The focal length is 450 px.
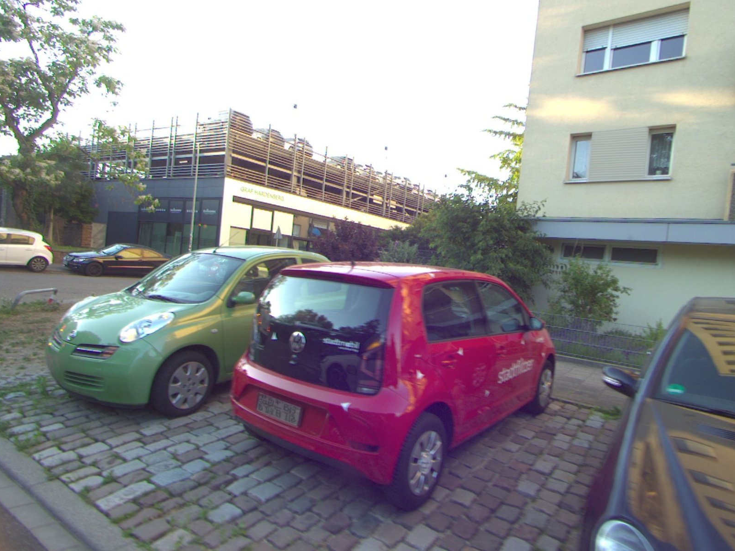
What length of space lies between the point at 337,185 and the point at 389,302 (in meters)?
40.1

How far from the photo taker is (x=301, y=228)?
52584 millimetres

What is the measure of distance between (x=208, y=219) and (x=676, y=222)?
25.4 metres

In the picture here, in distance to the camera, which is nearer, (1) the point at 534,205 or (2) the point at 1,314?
(2) the point at 1,314

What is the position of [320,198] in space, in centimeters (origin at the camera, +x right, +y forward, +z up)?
(-344, 3425, 552)

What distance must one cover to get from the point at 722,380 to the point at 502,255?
8.13 meters

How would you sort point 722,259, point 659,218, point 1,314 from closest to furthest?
point 1,314
point 722,259
point 659,218

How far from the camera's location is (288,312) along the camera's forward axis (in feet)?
10.5

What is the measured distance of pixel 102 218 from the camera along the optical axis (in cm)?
3613

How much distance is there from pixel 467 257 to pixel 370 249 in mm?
2730

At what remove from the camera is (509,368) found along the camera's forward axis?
377 cm

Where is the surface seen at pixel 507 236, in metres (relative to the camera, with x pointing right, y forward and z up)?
(3.57, 11.39, 0.96)

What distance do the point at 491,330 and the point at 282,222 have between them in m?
29.0

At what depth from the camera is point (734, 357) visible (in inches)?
119

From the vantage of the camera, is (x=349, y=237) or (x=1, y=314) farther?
(x=349, y=237)

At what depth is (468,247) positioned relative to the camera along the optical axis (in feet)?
40.1

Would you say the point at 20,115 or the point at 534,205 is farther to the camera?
the point at 20,115

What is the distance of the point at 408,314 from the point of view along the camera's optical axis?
280 centimetres

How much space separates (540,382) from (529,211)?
7.95m

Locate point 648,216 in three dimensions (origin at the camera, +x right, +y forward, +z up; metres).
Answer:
(6.82, 10.72, 1.37)

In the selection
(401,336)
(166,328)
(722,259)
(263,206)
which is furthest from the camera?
(263,206)

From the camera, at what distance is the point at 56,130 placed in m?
23.6

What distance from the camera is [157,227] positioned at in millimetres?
36898
